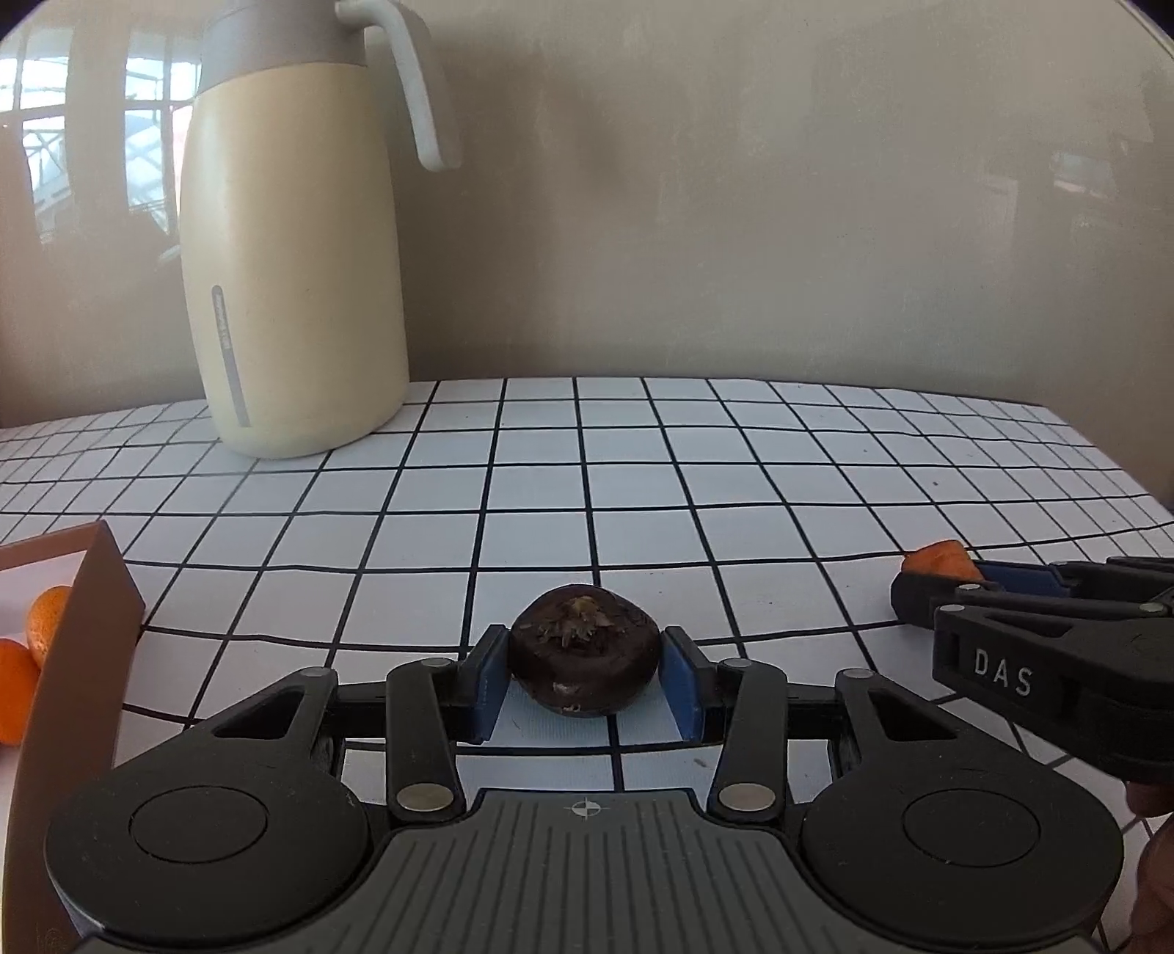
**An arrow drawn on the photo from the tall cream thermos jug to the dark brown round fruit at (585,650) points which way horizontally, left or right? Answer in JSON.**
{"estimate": "right"}

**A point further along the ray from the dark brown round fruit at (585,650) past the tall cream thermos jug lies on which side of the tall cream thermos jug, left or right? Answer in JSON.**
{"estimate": "left"}

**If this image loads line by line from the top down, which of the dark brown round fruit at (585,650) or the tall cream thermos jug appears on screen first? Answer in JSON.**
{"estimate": "the tall cream thermos jug"}

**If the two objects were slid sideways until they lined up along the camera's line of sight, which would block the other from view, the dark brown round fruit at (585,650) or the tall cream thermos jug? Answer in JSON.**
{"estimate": "the dark brown round fruit"}

